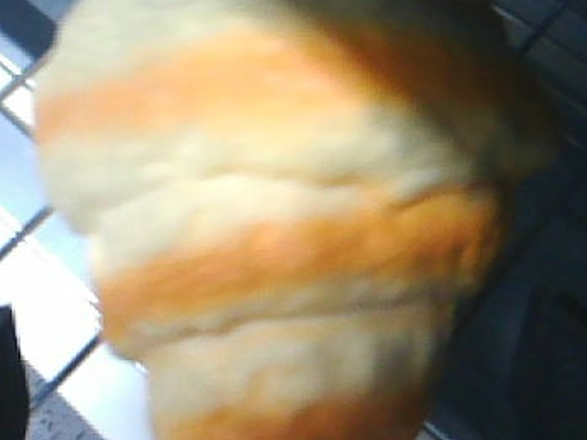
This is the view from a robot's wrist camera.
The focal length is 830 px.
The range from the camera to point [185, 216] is 111 mm.
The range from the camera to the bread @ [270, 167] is 108 mm.
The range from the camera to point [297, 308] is 112 mm.
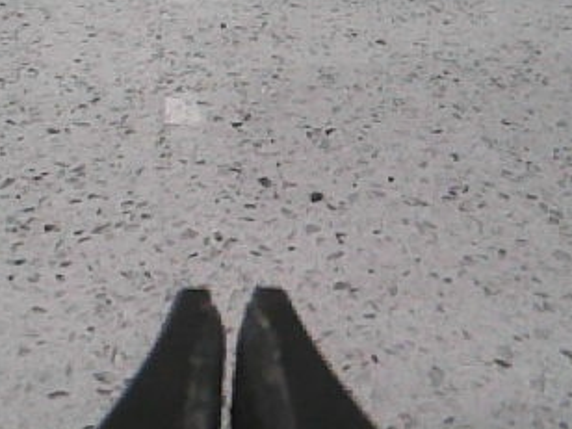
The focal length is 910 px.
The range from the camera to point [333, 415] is 86 mm.
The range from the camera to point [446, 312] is 181 mm.
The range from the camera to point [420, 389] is 168 mm.
